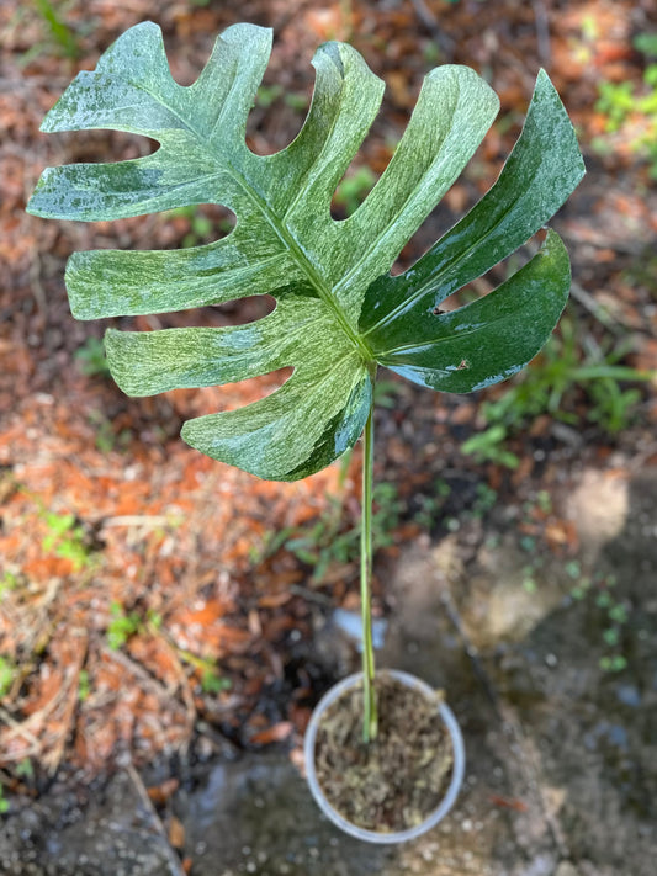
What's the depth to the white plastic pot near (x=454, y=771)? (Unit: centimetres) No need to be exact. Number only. 79
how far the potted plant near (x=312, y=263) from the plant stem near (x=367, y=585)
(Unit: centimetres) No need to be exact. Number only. 20
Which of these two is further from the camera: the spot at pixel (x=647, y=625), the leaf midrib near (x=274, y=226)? spot at pixel (x=647, y=625)
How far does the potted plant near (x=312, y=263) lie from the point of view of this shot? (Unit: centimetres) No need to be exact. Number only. 61
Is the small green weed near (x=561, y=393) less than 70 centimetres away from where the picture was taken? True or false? false
